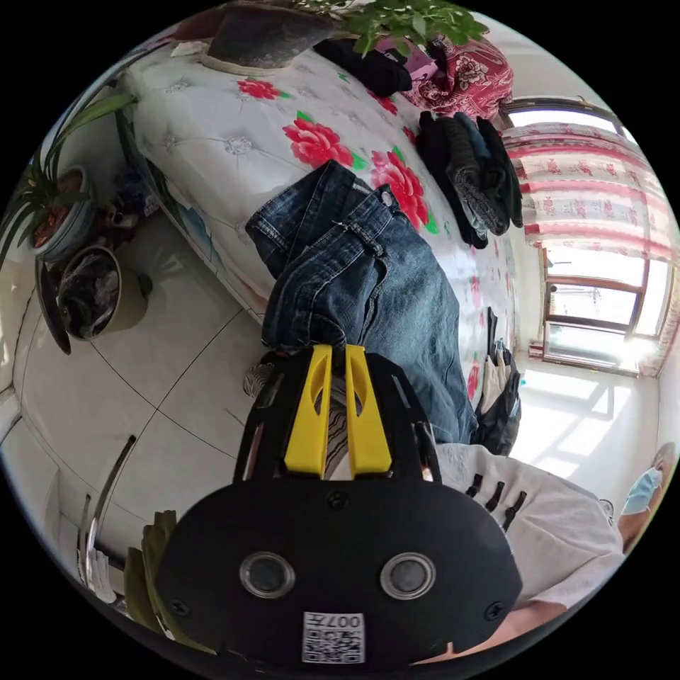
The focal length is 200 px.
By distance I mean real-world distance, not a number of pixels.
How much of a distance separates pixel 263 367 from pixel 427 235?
888mm

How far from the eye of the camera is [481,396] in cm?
94.1

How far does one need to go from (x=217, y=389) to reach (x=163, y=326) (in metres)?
0.40

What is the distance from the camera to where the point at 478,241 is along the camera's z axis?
0.60 meters

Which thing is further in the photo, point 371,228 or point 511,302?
point 511,302

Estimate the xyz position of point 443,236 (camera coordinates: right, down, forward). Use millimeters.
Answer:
(287, -311, 470)

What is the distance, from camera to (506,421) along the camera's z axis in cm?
89.2

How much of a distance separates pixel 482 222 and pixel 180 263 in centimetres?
125.6

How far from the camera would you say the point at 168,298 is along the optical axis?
26.89 inches

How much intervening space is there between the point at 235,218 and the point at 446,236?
55.4 cm

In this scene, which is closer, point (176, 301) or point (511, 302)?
point (176, 301)

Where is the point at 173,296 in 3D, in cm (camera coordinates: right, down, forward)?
(-77.2, -22.7, 69.8)

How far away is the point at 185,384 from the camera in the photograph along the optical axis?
2.522 ft

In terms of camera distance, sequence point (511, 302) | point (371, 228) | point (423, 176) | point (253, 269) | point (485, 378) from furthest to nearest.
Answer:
point (511, 302)
point (485, 378)
point (423, 176)
point (253, 269)
point (371, 228)

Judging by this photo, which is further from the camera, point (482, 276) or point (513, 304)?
point (513, 304)

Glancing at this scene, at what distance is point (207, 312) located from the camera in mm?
814

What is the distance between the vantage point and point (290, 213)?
19.4 centimetres

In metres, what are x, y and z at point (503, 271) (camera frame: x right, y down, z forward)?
(1.330, -0.613, 1.246)

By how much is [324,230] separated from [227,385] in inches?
37.70

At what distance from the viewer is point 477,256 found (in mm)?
703

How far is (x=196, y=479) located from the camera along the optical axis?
0.79 metres

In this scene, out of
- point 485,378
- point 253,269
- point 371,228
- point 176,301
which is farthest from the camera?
point 485,378

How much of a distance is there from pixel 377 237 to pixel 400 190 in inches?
10.02
